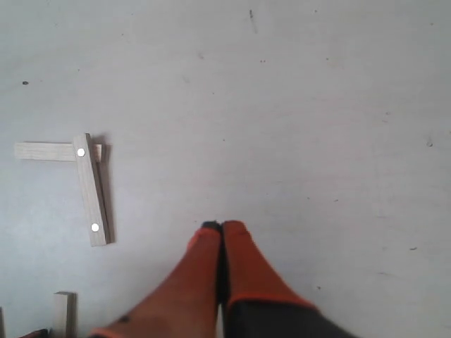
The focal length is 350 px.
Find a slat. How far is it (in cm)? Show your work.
Position in the image: (88, 172)
Edge pixels: (81, 135), (101, 245)
Size in the image = sqrt((101 - 81)**2 + (245 - 135)**2) = 112 px
True size ~ 10.9 cm
Distance from the camera = focal length * true size / size in the image = 350 * 10.9 / 112 = 34.1 cm
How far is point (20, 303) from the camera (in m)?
0.363
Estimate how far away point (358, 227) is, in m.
0.271
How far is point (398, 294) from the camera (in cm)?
25.9
